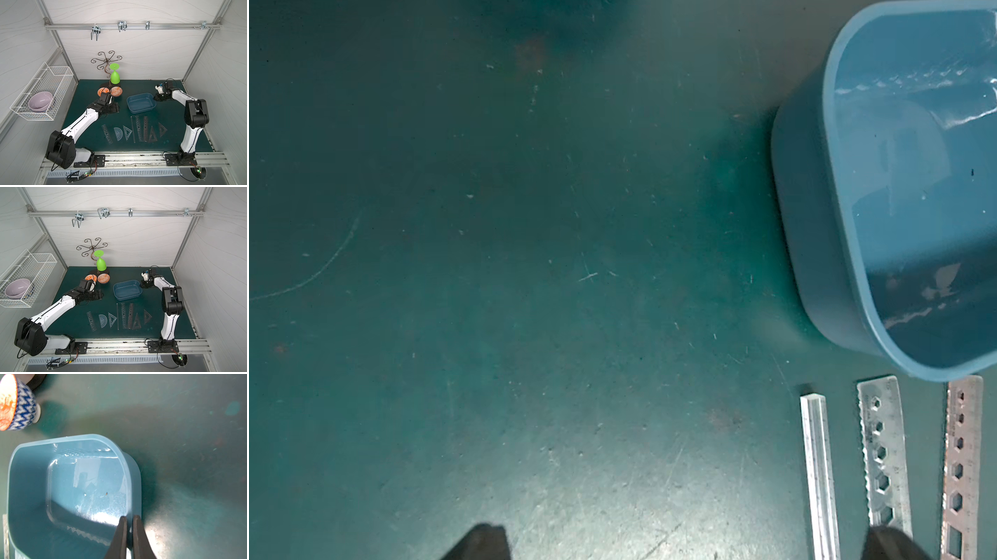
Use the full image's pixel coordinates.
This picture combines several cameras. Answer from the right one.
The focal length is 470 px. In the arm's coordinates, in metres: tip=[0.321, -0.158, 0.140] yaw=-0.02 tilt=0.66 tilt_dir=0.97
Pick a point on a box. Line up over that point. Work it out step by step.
Box: pixel (797, 194)
Spot straight below the gripper: (576, 429)
Offset right in the image ≈ 0.098 m
Offset up in the image ≈ 0.103 m
Image right, in the arm's axes = (cos(yaw), sin(yaw)) = (cos(-0.02), sin(-0.02)) = (1.000, -0.020)
Image up, in the arm's axes = (-sin(yaw), cos(yaw)) = (0.020, 1.000)
Move = offset right * image right + offset up * image up = 0.098 * (1.000, -0.020) + 0.103 * (0.020, 1.000) = (0.100, 0.101) m
Goal = tip + move = (0.321, -0.158) + (0.100, 0.101) = (0.421, -0.057) m
Length of the move = sqrt(0.100^2 + 0.101^2) = 0.142 m
Lined up before moving (within 0.02 m)? 0.142 >= 0.02, so no
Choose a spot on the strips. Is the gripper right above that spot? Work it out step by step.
Strips: pixel (884, 449)
Spot straight below the gripper: (576, 429)
Offset right in the image ≈ 0.183 m
Offset up in the image ≈ -0.026 m
Image right, in the arm's axes = (cos(yaw), sin(yaw)) = (cos(-0.02), sin(-0.02)) = (1.000, -0.020)
Image up, in the arm's axes = (-sin(yaw), cos(yaw)) = (0.020, 1.000)
Move = offset right * image right + offset up * image up = 0.183 * (1.000, -0.020) + (-0.026) * (0.020, 1.000) = (0.182, -0.030) m
Goal = tip + move = (0.321, -0.158) + (0.182, -0.030) = (0.503, -0.188) m
Length of the move = sqrt(0.182^2 + (-0.030)^2) = 0.184 m
Lined up (within 0.02 m)? 0.184 >= 0.02, so no
